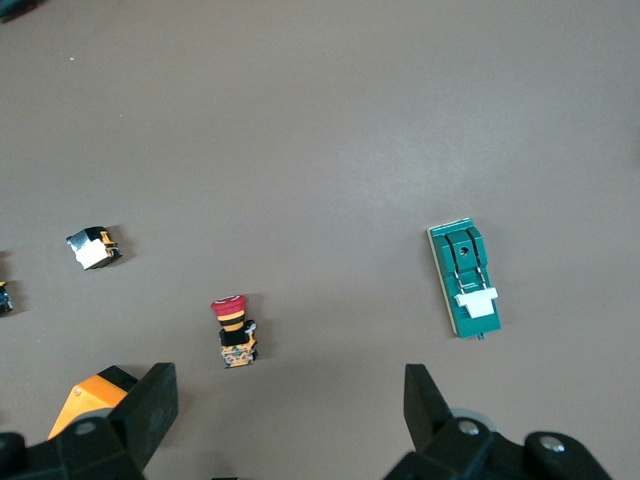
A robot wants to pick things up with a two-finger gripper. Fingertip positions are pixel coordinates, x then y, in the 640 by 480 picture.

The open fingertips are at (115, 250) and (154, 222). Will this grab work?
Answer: No

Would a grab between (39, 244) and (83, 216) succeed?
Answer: No

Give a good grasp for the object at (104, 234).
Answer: [[83, 272], [131, 245]]

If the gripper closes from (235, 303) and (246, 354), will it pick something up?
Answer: No

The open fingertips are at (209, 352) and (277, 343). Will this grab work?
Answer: Yes

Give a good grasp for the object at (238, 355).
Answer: [[216, 332], [266, 324]]

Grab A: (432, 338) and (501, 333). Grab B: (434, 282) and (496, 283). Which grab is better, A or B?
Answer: B

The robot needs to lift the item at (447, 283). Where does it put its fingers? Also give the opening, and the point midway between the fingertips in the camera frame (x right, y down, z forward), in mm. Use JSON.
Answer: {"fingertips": [[433, 285], [494, 270]], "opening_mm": 65, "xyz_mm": [148, 35, 407]}

